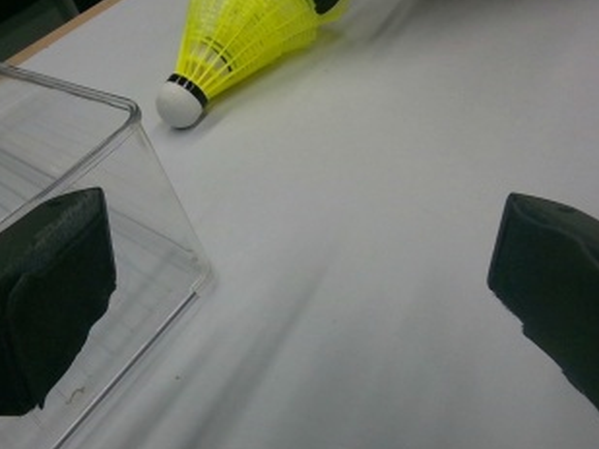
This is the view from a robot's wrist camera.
Input: which of the shuttlecock @ column 239, row 43 and the point at column 590, row 285 does the camera see from farther away
Output: shuttlecock @ column 239, row 43
Input: Depth of the point at column 260, row 47 from the viewer? Use centimetres.
Output: 24.9
Input: From where this photo was taken, how far away is the point at column 146, row 397? Use centimetres.
Output: 14.2
Input: Determine whether the point at column 363, row 45 or the point at column 90, row 64 is closer to the camera.
Output: point at column 363, row 45
Input: I need the actual distance from the shuttlecock @ column 239, row 43 to the point at column 590, row 285, not the on-screen one. Use centimetres.
Output: 22.3
Input: distance camera the point at column 553, row 239
Use centimetres.
Output: 7.8
Input: How much distance separates the camera from the point at column 340, row 55? Use centimetres.
Output: 27.6
